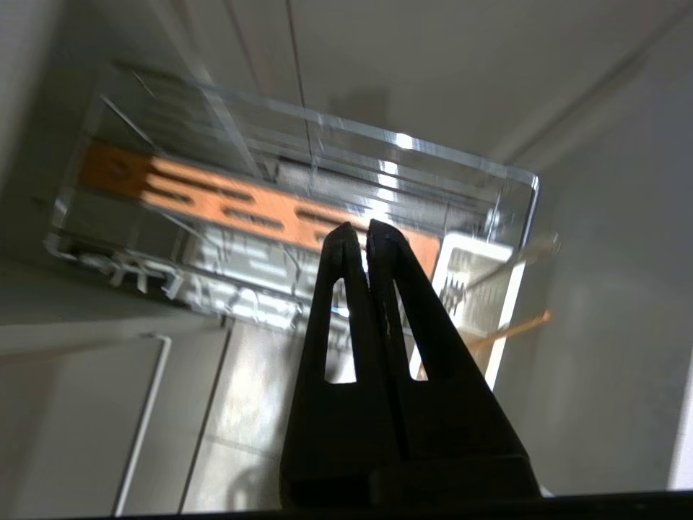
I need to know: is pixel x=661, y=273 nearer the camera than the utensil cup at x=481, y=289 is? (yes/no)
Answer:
Yes
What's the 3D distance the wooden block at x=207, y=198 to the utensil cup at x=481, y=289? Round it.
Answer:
Roughly 11 inches
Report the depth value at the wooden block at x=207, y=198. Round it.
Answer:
Roughly 18 inches
